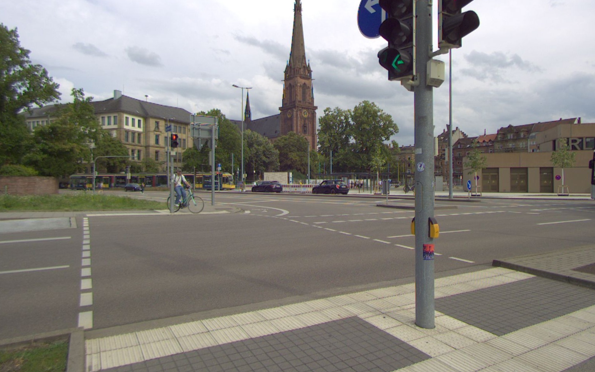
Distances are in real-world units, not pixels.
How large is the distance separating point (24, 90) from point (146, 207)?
4985 cm

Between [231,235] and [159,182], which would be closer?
[231,235]

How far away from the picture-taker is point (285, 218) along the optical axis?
11878 millimetres

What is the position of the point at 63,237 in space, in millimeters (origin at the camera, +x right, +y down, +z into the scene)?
(-4886, 1033, 7883)

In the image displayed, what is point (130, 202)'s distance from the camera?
18098mm

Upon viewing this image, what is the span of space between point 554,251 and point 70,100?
65.2 m

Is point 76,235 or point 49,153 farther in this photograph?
point 49,153

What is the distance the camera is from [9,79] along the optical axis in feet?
162

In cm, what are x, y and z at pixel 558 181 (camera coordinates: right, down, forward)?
(2951, -56, 4286)

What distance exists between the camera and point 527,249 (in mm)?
7131

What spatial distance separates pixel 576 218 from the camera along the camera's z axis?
1272cm

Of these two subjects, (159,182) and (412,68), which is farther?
(159,182)

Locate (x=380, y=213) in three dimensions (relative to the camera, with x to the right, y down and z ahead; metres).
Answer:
(2.98, 0.96, 13.60)

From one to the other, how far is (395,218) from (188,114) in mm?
14497

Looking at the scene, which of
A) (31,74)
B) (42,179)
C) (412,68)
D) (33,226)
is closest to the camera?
(412,68)

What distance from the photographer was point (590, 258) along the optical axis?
20.3 feet

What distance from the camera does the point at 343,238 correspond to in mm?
8455

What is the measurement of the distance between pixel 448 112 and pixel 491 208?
997cm

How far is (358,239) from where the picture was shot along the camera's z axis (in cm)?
828

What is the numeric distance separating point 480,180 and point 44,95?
5880 cm

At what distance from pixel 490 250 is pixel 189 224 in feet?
23.7

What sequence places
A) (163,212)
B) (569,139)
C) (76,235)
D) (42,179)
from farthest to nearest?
(42,179), (569,139), (163,212), (76,235)

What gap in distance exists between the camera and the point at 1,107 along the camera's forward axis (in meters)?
51.7
